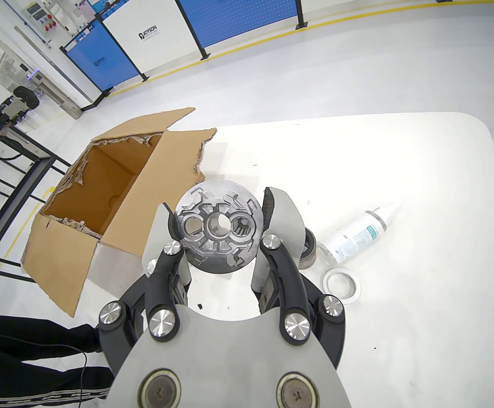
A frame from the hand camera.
<question>Ignore everything else; how wide is the white bottle? I need it in cm. Round it. Don't use digits.</question>
<answer>four centimetres</answer>
<question>What depth does the camera see the white bottle at? I need it in cm. Round it. Don't use digits.</question>
<answer>twenty-six centimetres</answer>
